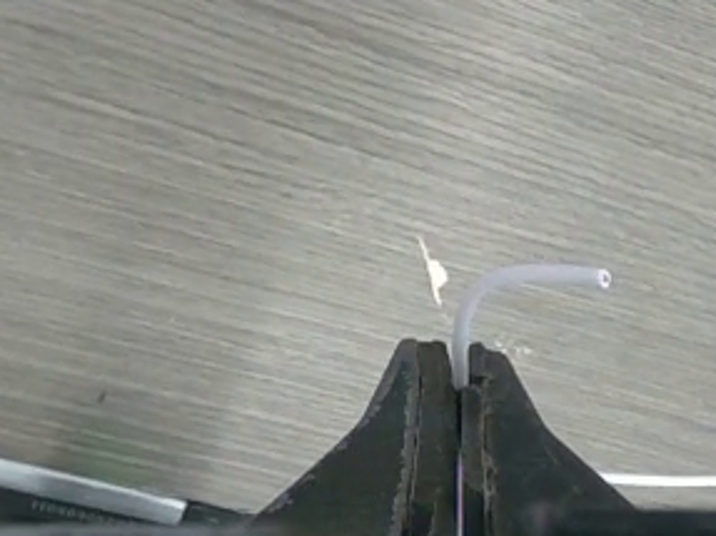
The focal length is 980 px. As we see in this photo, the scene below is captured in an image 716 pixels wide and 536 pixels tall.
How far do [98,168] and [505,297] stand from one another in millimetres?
129

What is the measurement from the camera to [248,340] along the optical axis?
31.4 cm

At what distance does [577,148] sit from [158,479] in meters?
0.17

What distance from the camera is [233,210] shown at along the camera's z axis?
300mm

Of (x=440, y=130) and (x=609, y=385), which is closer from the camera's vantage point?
(x=440, y=130)

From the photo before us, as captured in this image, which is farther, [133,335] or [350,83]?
[133,335]

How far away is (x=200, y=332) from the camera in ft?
1.03

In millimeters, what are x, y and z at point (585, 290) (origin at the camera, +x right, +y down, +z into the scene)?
(74, 7, 313)

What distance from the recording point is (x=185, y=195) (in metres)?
0.30

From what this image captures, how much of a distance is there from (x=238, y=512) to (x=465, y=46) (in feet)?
0.56

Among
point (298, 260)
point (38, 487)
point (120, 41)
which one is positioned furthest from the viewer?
point (38, 487)

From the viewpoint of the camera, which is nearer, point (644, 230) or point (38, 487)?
point (644, 230)

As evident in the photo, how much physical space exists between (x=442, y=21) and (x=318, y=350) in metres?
0.11

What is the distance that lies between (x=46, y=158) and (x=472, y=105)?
125mm

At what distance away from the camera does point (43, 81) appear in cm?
28.6

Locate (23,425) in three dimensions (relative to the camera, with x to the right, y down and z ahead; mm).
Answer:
(-104, 49, 321)

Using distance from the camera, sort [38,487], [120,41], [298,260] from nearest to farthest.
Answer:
[120,41] < [298,260] < [38,487]

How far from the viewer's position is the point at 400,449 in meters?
0.10

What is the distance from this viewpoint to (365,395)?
0.32 meters

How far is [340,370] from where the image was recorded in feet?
1.05

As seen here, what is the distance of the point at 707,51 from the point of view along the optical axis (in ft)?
0.95

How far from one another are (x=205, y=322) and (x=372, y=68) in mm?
94

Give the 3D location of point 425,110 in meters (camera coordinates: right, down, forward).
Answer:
(0.020, -0.047, 0.293)
